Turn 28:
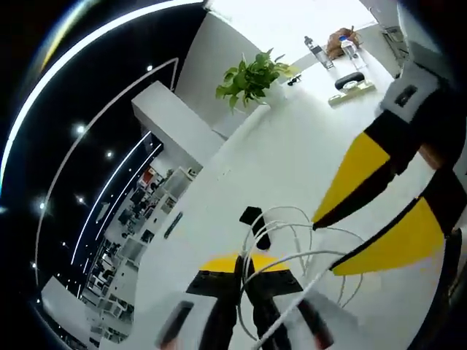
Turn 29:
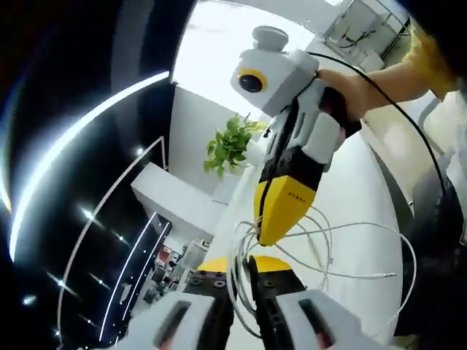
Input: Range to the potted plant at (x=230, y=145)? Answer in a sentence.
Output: The distance between the lens and the potted plant at (x=230, y=145) is 88.9 centimeters.
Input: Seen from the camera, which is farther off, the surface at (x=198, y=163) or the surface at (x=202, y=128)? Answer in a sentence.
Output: Seen from the camera, of the surface at (x=198, y=163) and the surface at (x=202, y=128) the further one is the surface at (x=198, y=163).
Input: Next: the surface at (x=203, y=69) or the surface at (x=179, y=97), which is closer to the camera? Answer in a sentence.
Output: Looking at the surface at (x=203, y=69) and the surface at (x=179, y=97), the camera sits closer to the surface at (x=203, y=69).
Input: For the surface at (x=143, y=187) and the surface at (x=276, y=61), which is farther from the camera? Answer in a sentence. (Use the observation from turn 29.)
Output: Of the surface at (x=143, y=187) and the surface at (x=276, y=61), the one farther from the camera is the surface at (x=143, y=187).
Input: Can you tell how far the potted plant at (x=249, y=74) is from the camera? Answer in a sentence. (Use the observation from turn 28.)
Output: From where the picture was taken, the potted plant at (x=249, y=74) is about 65.8 centimeters away.
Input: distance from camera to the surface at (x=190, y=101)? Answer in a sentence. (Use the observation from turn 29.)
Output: The surface at (x=190, y=101) lies at roughly 236.6 centimeters from the camera.
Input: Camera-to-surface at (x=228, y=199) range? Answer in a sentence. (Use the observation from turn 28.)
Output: The camera is separated from the surface at (x=228, y=199) by 41.1 centimeters.
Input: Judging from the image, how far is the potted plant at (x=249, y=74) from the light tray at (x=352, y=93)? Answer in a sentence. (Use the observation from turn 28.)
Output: As the crow flies, the potted plant at (x=249, y=74) to the light tray at (x=352, y=93) is 57.6 centimeters.
